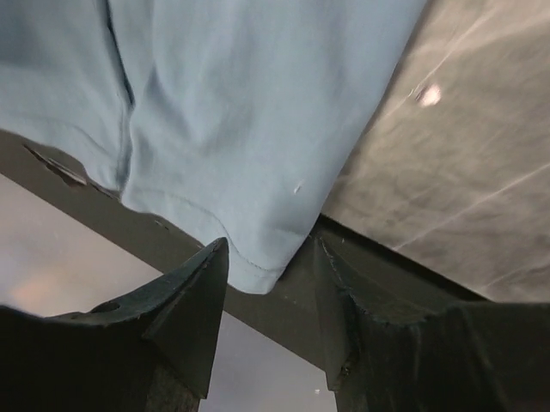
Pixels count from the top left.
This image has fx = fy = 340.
<question>How far from the camera would you say the dark rail located at (x=361, y=283) is? Round it.</question>
<answer>4 in</answer>
<question>Depth estimate for the surface at (x=247, y=136), please. Round it.</question>
<answer>7 in</answer>
<question>Which is more close to camera, the surface at (x=203, y=342) or the surface at (x=268, y=151)?</question>
<answer>the surface at (x=203, y=342)</answer>
<question>Does the surface at (x=3, y=236) appear deeper in the image than the surface at (x=85, y=39)? Write 1 for yes and 0 for no.</question>
<answer>1</answer>
<question>am i right that the surface at (x=348, y=120) is further from camera than the surface at (x=95, y=265)
Write 1 for yes and 0 for no.</question>
<answer>0</answer>
